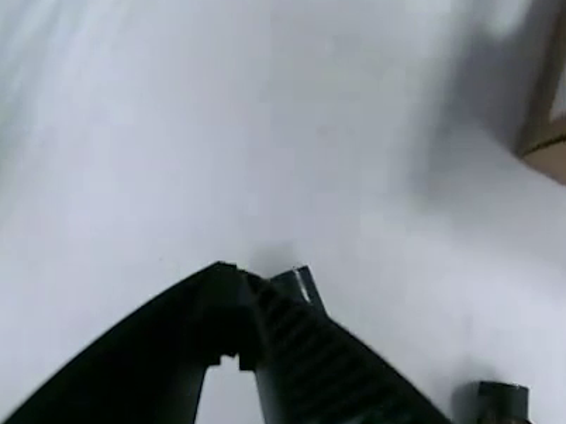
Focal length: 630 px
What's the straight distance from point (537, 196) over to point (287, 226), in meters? 0.107 m.
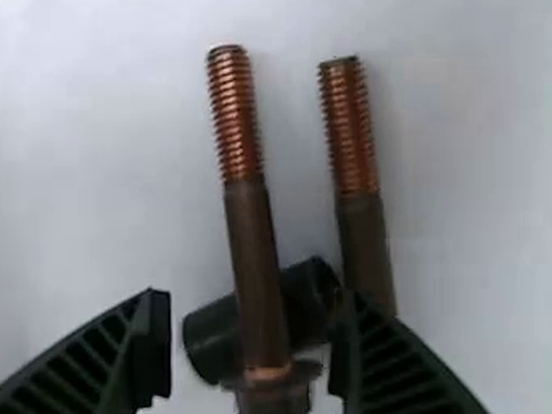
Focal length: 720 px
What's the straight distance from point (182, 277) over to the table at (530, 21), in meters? 0.091 m.
